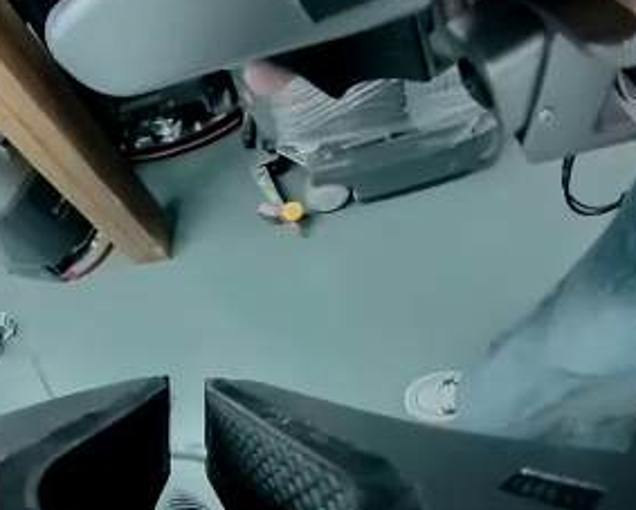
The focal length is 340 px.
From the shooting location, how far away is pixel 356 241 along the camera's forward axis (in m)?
1.272

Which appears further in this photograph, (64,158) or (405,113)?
(405,113)

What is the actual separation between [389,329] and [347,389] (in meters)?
0.227

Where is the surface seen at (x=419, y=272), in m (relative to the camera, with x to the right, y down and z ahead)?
(0.336, 0.061, 1.194)

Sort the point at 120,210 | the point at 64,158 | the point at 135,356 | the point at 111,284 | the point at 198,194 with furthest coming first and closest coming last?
the point at 198,194 > the point at 111,284 > the point at 135,356 > the point at 120,210 > the point at 64,158

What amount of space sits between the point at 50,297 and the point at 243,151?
1180 mm

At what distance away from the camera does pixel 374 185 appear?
1.254 metres

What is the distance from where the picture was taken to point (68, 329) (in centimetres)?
116.9

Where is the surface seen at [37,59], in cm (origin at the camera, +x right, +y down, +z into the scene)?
(-69.4, -52.3, 58.7)

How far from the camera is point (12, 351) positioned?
111.8 centimetres

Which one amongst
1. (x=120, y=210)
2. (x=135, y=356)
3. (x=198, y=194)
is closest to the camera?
(x=120, y=210)

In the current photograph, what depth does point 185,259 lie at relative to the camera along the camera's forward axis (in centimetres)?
129.6

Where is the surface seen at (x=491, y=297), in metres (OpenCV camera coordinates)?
(0.556, 0.138, 1.132)

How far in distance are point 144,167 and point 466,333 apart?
1.603m

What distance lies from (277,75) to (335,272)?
1114 mm

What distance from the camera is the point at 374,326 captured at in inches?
44.28

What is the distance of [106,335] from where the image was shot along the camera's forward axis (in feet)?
3.772

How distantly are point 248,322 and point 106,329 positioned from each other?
1.933 feet

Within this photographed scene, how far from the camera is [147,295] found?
1228mm

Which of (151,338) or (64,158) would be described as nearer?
(64,158)

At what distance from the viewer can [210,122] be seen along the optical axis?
1.557 metres

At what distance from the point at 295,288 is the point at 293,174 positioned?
483 millimetres

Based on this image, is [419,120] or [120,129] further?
[120,129]
